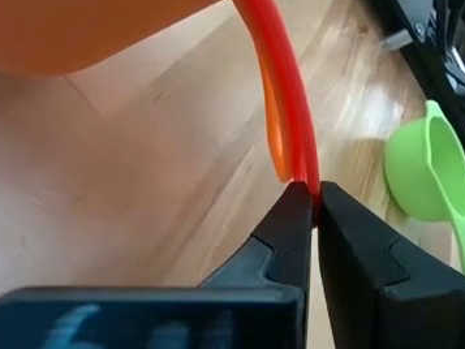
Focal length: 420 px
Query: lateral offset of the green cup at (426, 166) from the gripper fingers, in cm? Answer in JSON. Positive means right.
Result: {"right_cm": 7.2}
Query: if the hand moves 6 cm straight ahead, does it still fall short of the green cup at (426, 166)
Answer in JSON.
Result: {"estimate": true}
